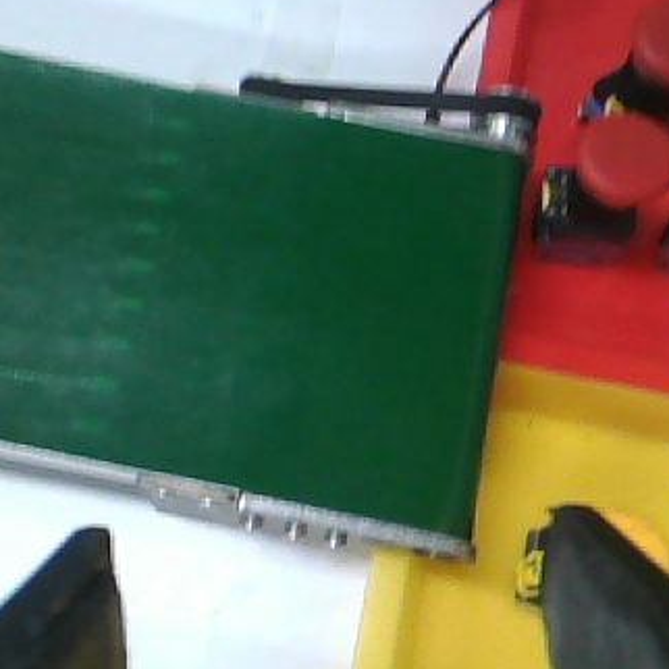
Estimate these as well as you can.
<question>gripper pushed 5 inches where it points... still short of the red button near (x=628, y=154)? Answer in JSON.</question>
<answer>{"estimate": true}</answer>
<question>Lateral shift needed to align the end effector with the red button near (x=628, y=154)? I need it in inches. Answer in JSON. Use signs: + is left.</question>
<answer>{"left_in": -4.2}</answer>
